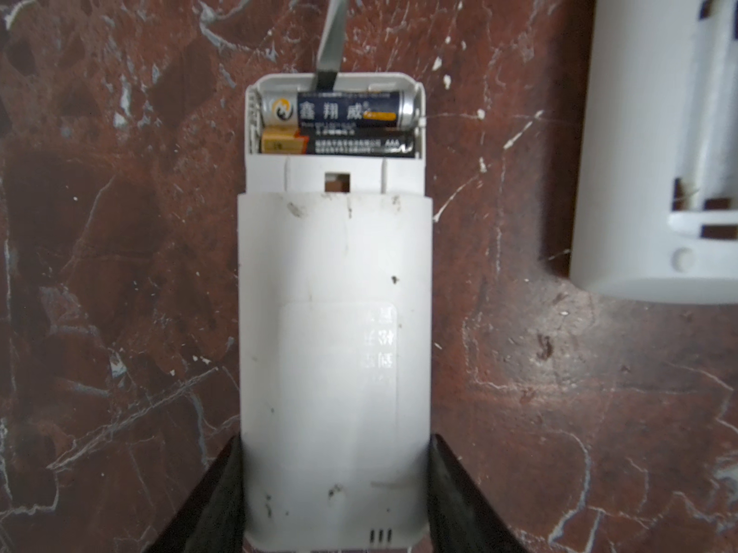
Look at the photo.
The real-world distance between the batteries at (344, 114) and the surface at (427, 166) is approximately 1.4 in.
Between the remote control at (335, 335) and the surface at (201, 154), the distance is 3.6 in.
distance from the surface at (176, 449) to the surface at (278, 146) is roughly 5.8 in
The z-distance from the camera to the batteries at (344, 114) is 3.4 in.
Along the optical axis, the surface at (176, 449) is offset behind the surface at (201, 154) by 1.1 in.
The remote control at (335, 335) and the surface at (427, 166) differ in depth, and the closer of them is the remote control at (335, 335).
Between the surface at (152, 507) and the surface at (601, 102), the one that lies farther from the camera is the surface at (152, 507).
